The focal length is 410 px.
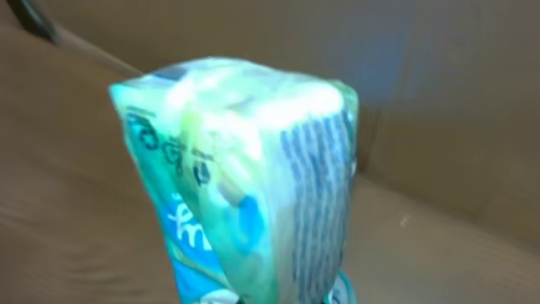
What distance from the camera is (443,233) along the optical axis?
0.463m

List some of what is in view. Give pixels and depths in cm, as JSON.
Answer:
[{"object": "crinkly green-and-blue plastic packet", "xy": [242, 187], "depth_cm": 6.8}]

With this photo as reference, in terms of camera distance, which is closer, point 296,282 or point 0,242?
point 296,282

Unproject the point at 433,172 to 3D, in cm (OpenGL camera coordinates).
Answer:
(19.4, -2.4, -46.6)

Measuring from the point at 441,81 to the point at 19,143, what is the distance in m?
0.565

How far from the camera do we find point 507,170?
40.1 cm

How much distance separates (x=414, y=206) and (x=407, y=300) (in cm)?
11.8

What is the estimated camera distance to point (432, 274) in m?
0.436

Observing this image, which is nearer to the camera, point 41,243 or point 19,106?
point 41,243

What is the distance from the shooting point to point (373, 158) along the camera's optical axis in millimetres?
511

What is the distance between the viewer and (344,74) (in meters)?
0.438

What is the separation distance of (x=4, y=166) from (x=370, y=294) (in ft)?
1.687

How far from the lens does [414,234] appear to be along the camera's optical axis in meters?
0.466

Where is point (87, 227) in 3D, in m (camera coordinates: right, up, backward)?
(-0.225, -0.094, -0.508)

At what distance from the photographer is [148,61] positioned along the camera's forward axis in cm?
65.1

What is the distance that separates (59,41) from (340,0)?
1.829 ft

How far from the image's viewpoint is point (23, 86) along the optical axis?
0.663 m

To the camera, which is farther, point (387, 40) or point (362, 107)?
point (362, 107)
